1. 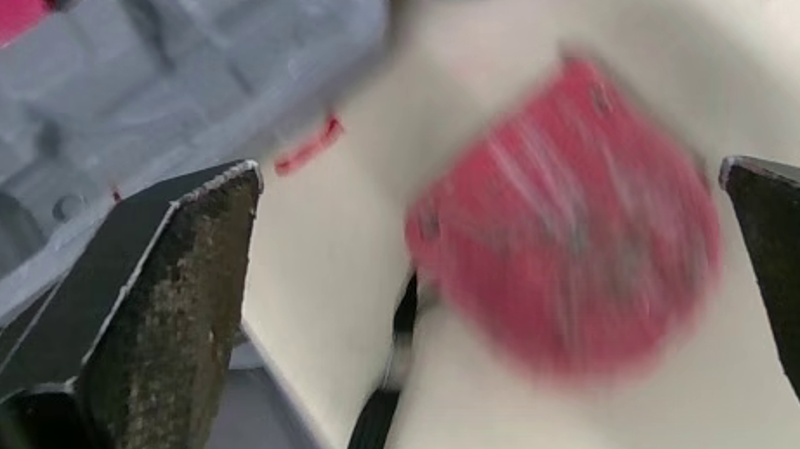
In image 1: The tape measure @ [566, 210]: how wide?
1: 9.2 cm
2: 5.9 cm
2: 5.9 cm
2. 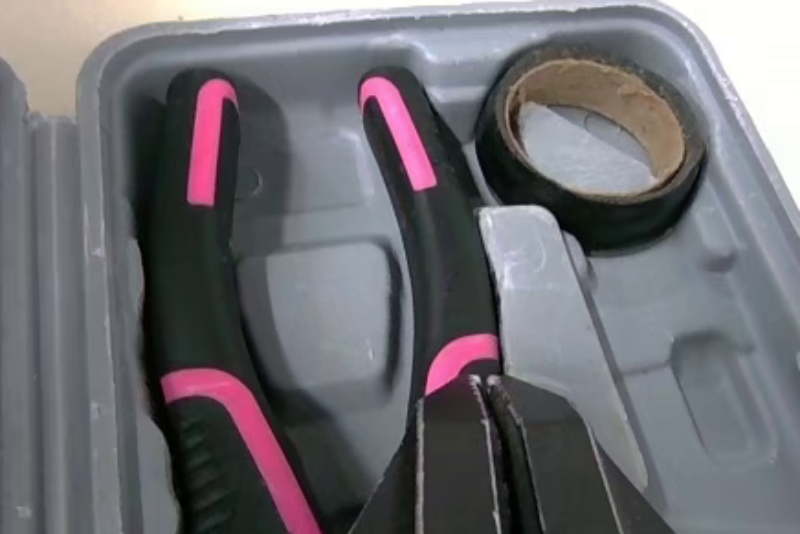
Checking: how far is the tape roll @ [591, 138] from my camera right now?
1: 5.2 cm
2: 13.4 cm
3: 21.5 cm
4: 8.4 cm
2: 13.4 cm
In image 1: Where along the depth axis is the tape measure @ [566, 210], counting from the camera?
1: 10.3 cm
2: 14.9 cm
2: 14.9 cm
